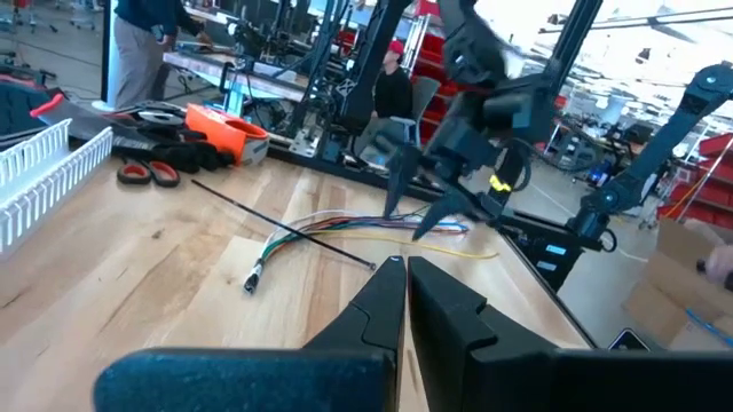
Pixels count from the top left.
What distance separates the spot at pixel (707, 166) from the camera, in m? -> 2.909 metres
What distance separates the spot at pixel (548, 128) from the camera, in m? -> 0.426 metres
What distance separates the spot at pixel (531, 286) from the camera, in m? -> 0.563 metres
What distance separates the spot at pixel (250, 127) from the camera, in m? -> 0.690 metres
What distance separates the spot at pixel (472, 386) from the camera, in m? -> 0.056 metres
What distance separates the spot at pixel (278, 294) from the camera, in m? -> 0.373 metres
